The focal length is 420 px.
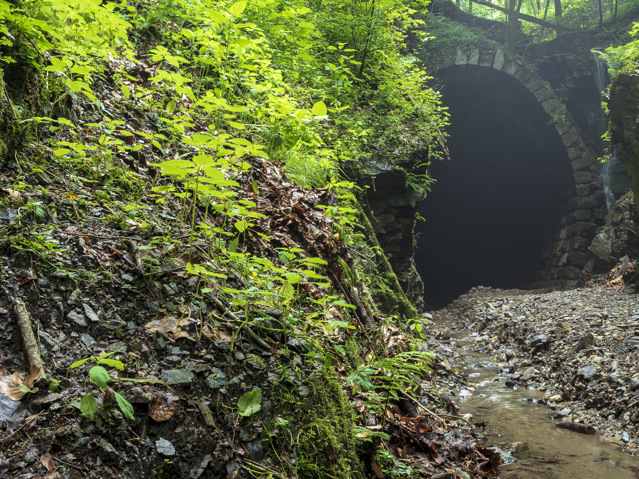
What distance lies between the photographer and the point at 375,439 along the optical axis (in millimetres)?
2107

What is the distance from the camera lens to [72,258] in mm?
1858

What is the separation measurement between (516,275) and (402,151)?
13.3 m

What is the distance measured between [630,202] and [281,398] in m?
14.5

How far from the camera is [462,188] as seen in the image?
18.7m

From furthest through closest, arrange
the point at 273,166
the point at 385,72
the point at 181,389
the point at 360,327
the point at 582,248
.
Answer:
the point at 582,248
the point at 385,72
the point at 273,166
the point at 360,327
the point at 181,389

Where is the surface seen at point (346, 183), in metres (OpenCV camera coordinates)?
(0.24, -0.49, 3.62)

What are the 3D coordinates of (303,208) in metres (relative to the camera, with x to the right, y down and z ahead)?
(-0.13, -0.25, 3.36)

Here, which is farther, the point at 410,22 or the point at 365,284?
the point at 410,22

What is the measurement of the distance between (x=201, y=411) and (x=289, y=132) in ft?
8.39

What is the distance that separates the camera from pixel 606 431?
4302mm

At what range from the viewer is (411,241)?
7558 millimetres

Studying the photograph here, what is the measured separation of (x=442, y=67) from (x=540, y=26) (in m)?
5.51

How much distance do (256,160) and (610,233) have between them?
13.8m

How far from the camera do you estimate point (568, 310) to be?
27.7 ft

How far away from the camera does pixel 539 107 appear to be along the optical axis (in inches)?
592

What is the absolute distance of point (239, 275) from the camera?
2.15 meters

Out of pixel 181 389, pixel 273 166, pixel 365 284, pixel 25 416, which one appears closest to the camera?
pixel 25 416

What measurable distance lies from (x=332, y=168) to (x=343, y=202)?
1.32ft

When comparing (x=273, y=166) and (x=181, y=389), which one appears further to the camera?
(x=273, y=166)

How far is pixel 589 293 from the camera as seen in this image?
10176 millimetres

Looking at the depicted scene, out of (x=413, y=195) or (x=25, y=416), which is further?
(x=413, y=195)

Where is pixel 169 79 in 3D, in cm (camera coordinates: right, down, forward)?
(-97, -104, 278)
